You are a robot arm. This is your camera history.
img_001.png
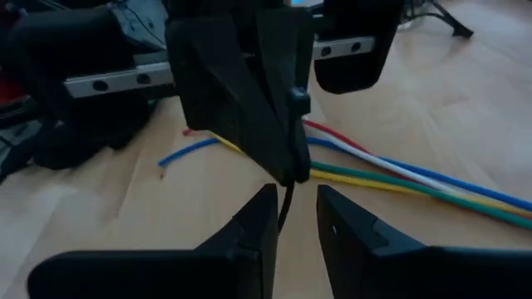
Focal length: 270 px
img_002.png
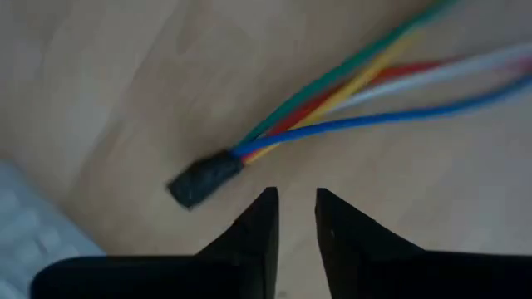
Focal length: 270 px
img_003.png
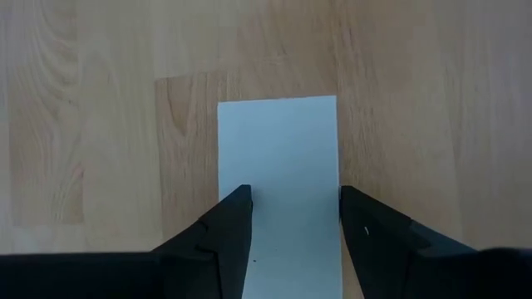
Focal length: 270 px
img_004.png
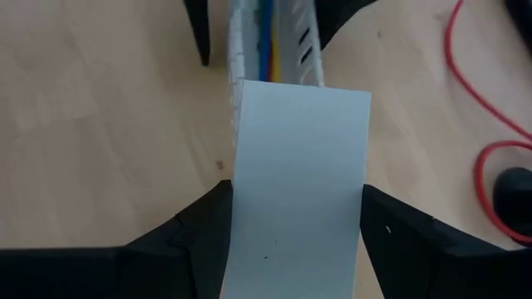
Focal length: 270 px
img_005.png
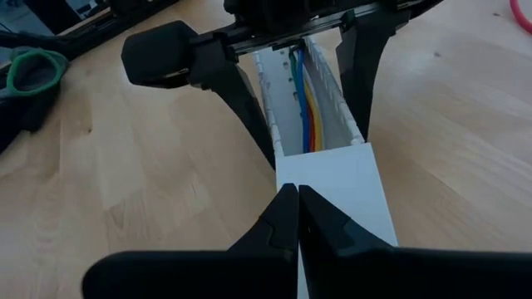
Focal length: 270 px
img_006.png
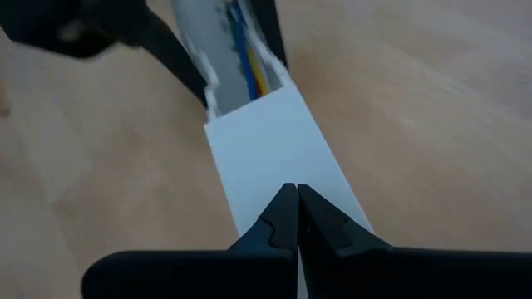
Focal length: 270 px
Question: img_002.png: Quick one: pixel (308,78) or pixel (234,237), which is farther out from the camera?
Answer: Pixel (308,78), it's more distant.

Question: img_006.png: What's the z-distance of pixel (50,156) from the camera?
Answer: Estimated at 26.0 cm.

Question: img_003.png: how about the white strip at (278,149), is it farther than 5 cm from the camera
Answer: Yep.

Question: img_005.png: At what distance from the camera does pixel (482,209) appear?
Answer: Depth: 17.0 cm.

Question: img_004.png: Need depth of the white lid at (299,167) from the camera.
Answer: The depth is 10.2 cm.

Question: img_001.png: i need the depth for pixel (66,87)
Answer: Maybe 12.9 cm.

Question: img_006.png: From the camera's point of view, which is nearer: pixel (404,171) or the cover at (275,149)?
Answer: The cover at (275,149) is closer to the camera.

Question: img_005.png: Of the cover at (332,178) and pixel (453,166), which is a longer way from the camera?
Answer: pixel (453,166)

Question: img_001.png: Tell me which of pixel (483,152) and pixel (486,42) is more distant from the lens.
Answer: pixel (486,42)

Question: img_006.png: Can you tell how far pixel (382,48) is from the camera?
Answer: Somewhere near 21.0 cm.

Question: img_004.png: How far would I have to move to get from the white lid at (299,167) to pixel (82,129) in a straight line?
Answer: That's roughly 16.2 cm.

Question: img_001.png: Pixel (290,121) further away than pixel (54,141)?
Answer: Nope.

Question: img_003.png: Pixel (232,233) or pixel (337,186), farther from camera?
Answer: Pixel (337,186) lies farther out.

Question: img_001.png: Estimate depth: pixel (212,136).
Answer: Around 30.5 cm.

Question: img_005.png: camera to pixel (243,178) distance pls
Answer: About 23.0 cm.

